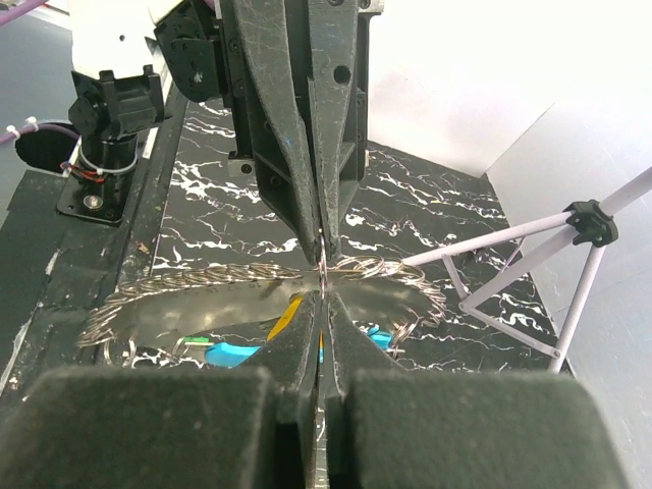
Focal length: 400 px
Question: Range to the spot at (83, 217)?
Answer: 46.4 centimeters.

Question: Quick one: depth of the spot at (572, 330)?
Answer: Depth: 48.2 centimeters.

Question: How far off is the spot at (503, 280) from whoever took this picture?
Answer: About 55.8 centimeters.

